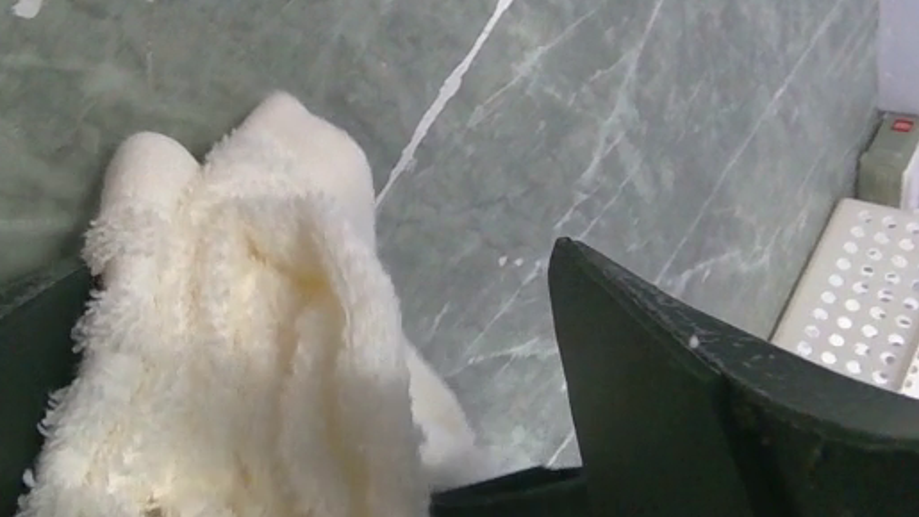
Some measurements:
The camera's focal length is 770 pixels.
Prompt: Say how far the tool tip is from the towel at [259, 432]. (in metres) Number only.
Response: 0.036

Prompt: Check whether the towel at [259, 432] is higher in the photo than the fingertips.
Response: no

